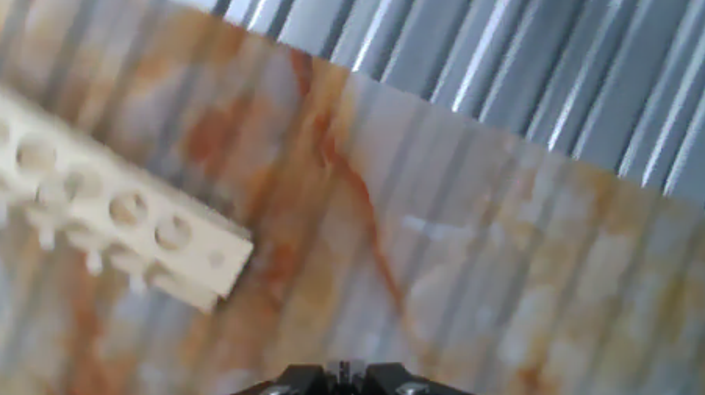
The scene depth at the surface at <377, 277> is 521 millimeters.
Between the surface at <16, 119> and the surface at <469, 170>, the one more in the foreground is the surface at <16, 119>.
Between the surface at <166, 208> and the surface at <493, 52>, the more distant from the lens is the surface at <493, 52>.
Judging by eye, the surface at <624, 222> is 545 millimeters from the camera.
Measured in 3D, the distance from the surface at <166, 208> to the surface at <230, 213> is 90 millimeters.
From where the picture was taken, the surface at <230, 213> is about 503 millimeters away.
